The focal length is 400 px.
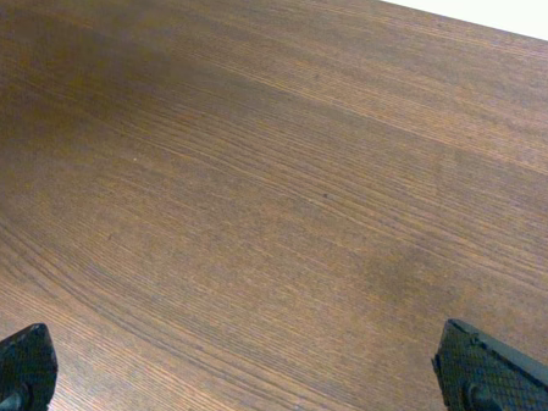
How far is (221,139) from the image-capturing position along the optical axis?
1.281ft

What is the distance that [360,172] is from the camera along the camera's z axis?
0.368 meters

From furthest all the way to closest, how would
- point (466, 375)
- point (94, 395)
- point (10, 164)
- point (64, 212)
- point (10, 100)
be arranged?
1. point (10, 100)
2. point (10, 164)
3. point (64, 212)
4. point (94, 395)
5. point (466, 375)

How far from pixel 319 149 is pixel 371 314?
156 millimetres

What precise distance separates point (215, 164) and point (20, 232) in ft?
0.656

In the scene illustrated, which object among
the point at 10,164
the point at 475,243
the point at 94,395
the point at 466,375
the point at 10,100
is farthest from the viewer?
the point at 10,100

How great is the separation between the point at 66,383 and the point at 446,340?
325 mm

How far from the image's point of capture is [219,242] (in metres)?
0.351

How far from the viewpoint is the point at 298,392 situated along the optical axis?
0.304 metres

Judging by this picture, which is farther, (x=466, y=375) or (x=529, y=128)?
(x=529, y=128)

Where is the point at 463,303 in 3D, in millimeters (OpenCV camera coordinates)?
(149, 77, 321)

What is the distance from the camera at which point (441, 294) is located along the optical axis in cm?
32.5

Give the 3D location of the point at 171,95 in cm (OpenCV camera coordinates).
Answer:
(-10.9, -11.7, 41.4)

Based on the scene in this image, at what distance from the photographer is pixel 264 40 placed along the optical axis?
43.3 centimetres

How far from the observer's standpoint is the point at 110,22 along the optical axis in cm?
46.0

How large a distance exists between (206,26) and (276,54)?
0.303 feet

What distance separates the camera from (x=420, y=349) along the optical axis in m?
0.310

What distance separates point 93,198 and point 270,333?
0.695ft

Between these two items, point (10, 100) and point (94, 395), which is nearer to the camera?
point (94, 395)

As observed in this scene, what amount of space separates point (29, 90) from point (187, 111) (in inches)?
7.54

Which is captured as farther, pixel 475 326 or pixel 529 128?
pixel 529 128

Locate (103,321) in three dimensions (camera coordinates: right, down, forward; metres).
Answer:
(-0.147, 0.100, 0.331)

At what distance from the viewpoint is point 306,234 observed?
34.9 centimetres
